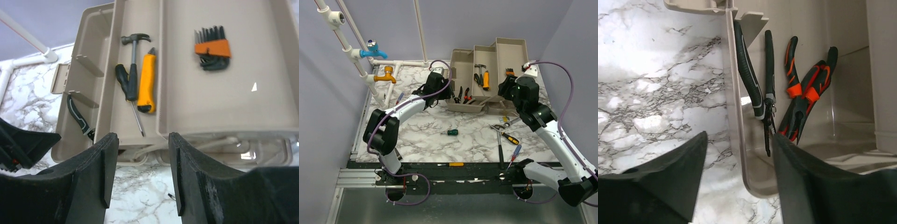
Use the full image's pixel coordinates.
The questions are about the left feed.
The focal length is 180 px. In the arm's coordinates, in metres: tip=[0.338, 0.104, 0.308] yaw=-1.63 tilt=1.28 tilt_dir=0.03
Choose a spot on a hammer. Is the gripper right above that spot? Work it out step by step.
Hammer: at (134, 39)
Where the gripper would land: (167, 156)
Offset right in the image ~ -0.068 m
Offset up in the image ~ 0.259 m
Image right, in the arm's axes = (cos(yaw), sin(yaw)) = (cos(-1.63), sin(-1.63)) = (-0.059, -0.998)
Image up, in the arm's axes = (-sin(yaw), cos(yaw)) = (0.998, -0.059)
Move = offset right * image right + offset up * image up = -0.068 * (-0.059, -0.998) + 0.259 * (0.998, -0.059) = (0.262, 0.053) m
Goal = tip + move = (0.338, 0.104) + (0.262, 0.053) = (0.600, 0.157) m
Distance to move = sqrt(0.262**2 + 0.053**2) = 0.267 m
Lined up (within 0.02 m)? 0.267 >= 0.02, so no
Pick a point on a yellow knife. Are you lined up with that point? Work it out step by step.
Yellow knife: at (145, 84)
Where the gripper would land: (167, 156)
Offset right in the image ~ -0.041 m
Offset up in the image ~ 0.139 m
Image right, in the arm's axes = (cos(yaw), sin(yaw)) = (cos(-1.63), sin(-1.63)) = (-0.059, -0.998)
Image up, in the arm's axes = (-sin(yaw), cos(yaw)) = (0.998, -0.059)
Move = offset right * image right + offset up * image up = -0.041 * (-0.059, -0.998) + 0.139 * (0.998, -0.059) = (0.141, 0.033) m
Goal = tip + move = (0.338, 0.104) + (0.141, 0.033) = (0.479, 0.137) m
Distance to move = sqrt(0.141**2 + 0.033**2) = 0.145 m
Lined up (within 0.02 m)? 0.145 >= 0.02, so no
